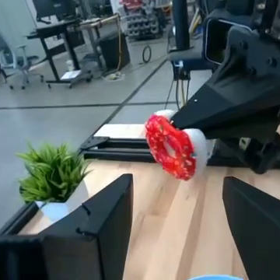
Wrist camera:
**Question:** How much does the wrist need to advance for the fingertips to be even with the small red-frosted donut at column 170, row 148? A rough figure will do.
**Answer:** 5 centimeters.

